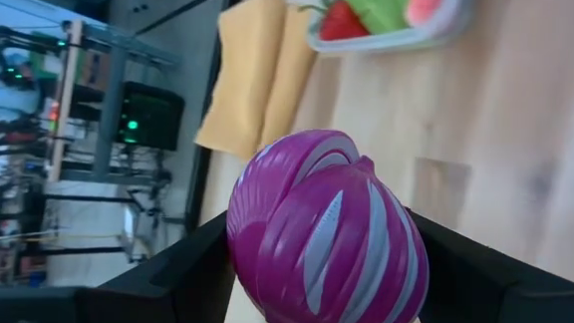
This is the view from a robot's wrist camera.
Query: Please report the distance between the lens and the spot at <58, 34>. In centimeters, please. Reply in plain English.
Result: 259.1 cm or so.
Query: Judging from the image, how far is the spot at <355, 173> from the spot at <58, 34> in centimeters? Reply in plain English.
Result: I get 329.9 cm.
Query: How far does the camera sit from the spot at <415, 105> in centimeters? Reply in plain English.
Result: I'd estimate 24.6 cm.
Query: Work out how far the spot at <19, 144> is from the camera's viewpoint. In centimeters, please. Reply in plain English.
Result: It's about 263.6 cm away.
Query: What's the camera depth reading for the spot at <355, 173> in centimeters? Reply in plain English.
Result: Looks like 7.5 cm.
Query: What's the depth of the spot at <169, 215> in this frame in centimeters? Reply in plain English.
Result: Somewhere near 270.0 cm.
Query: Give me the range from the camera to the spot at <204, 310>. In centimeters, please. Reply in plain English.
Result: About 7.2 cm from the camera.
